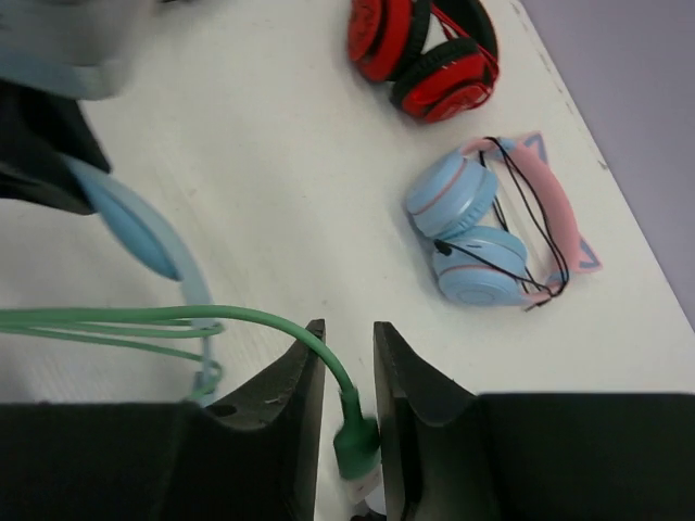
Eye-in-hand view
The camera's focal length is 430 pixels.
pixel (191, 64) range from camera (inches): 14.6
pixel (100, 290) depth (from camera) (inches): 12.2
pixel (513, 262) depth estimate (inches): 14.2
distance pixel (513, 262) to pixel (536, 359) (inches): 5.6
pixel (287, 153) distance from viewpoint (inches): 15.2
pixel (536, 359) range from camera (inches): 17.5
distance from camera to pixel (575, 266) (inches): 17.5
